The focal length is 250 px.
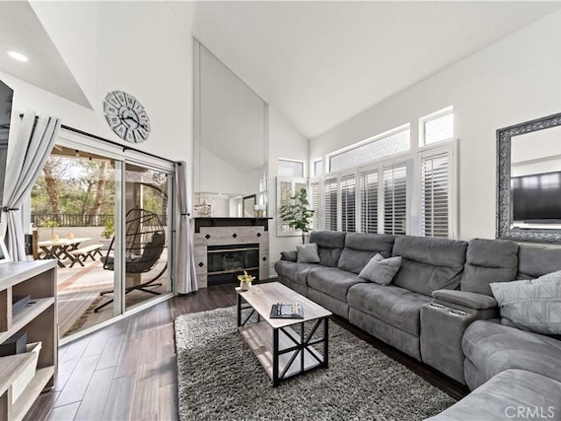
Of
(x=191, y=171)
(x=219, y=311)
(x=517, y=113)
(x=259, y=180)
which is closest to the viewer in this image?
(x=517, y=113)

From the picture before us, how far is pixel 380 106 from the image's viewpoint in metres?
3.76

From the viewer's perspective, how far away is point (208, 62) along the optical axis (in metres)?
4.48

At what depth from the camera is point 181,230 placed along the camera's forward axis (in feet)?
12.7

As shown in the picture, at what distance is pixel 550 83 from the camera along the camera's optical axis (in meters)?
2.07

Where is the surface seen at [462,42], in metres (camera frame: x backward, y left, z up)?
(-2.54, -1.88, 1.72)

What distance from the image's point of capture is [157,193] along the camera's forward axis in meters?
3.62

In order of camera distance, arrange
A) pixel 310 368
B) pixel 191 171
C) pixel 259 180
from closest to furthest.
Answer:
pixel 310 368 → pixel 191 171 → pixel 259 180

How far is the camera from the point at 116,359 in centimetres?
214

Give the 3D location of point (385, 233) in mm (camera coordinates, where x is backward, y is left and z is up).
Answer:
(-3699, -1566, -343)

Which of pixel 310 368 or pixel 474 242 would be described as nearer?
pixel 310 368

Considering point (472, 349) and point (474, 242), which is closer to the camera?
point (472, 349)

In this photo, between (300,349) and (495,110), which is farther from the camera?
(495,110)

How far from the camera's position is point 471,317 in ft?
5.80

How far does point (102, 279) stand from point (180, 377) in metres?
1.80

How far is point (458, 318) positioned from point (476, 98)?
227cm

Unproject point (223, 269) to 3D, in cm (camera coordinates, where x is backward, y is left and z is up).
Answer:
(-449, 103, -108)

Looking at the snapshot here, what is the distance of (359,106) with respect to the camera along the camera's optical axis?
13.1 feet

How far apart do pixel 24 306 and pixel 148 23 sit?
3586mm

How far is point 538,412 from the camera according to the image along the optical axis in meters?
0.94

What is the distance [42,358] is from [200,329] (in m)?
1.21

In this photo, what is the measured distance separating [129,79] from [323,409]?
12.7 ft

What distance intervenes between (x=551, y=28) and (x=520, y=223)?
166cm
